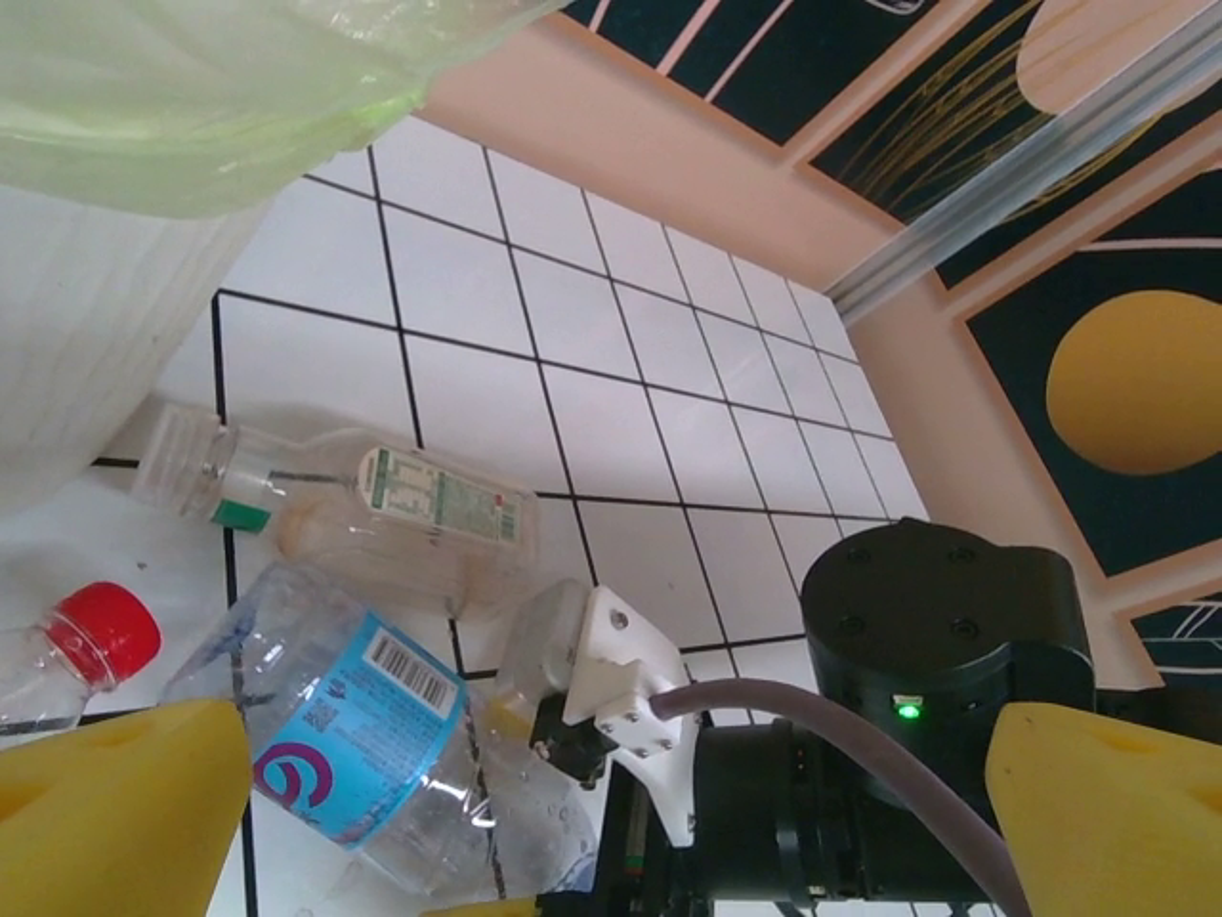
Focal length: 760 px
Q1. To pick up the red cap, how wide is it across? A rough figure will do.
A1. 0.03 meters

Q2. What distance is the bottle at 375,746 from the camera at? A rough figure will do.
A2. 0.25 meters

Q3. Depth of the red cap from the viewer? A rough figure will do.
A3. 0.23 meters

